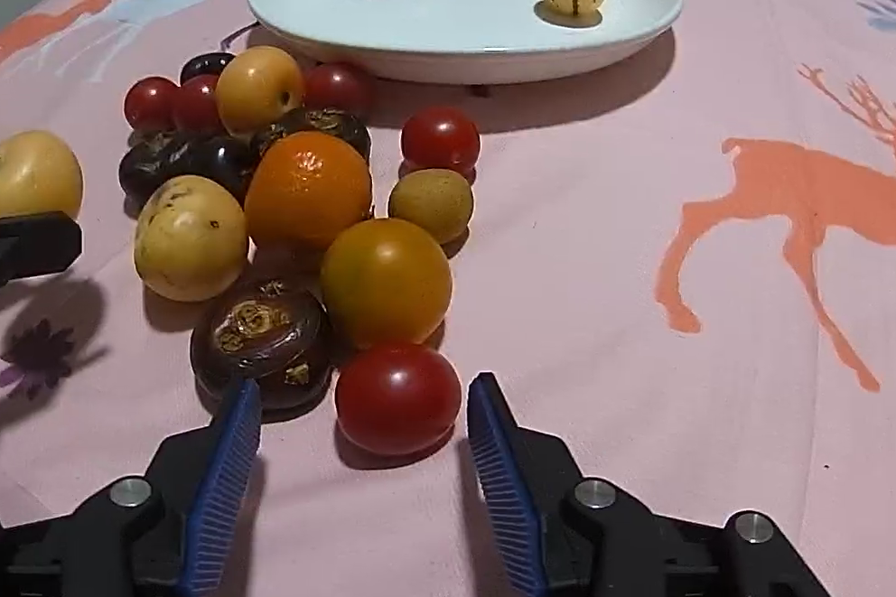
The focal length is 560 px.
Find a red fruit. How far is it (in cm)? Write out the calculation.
Pixel: (396, 400)
Edges: (398, 344), (398, 457)
Span in the image = 457 - 344 = 113 px
Physical span ≈ 2.8 cm
Depth = focal length * physical span / span in the image = 560 * 2.8 / 113 = 13.9 cm
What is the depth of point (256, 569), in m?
0.117
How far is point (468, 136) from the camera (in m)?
0.200
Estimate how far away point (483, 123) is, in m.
0.238
